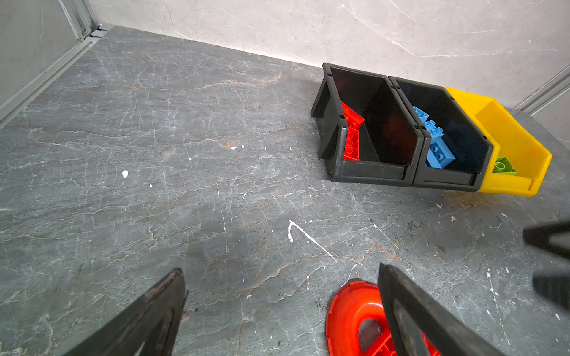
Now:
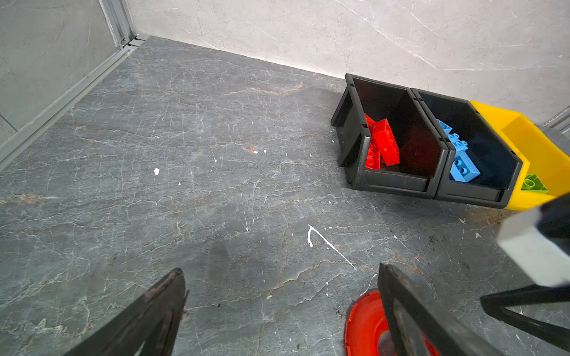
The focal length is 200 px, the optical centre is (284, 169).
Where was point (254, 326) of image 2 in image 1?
[234, 327]
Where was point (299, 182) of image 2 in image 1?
[278, 177]
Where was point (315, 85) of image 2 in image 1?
[295, 75]
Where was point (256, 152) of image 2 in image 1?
[233, 148]
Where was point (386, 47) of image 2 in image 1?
[364, 35]
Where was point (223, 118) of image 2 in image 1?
[198, 113]
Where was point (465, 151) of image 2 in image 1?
[441, 138]
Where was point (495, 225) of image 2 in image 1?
[469, 208]
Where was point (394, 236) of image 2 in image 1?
[374, 225]
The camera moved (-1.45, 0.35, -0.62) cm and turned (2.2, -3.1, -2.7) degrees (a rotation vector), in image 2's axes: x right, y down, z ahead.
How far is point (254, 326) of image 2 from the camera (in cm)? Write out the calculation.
Match in image 1: (234, 327)
Lens distortion: small, but non-square pixels can throw off triangulation
Depth: about 18.1 cm
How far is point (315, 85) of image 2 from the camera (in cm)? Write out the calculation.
Match in image 1: (295, 75)
Lens distortion: small, but non-square pixels can throw off triangulation
Depth: about 44.5 cm
